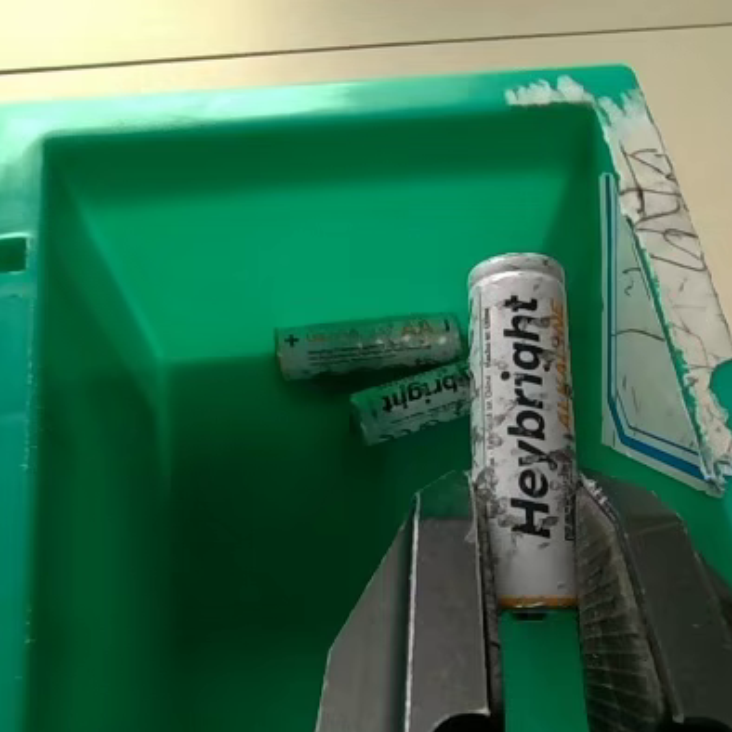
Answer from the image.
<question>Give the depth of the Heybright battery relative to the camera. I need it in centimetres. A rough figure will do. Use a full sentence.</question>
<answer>The camera is separated from the Heybright battery by 10cm.</answer>
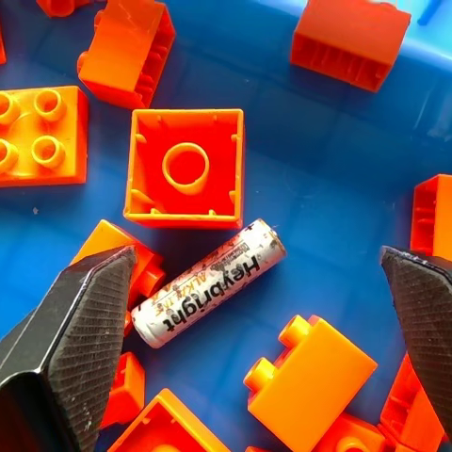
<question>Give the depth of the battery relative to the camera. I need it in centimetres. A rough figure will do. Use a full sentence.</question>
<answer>The camera is separated from the battery by 11cm.</answer>
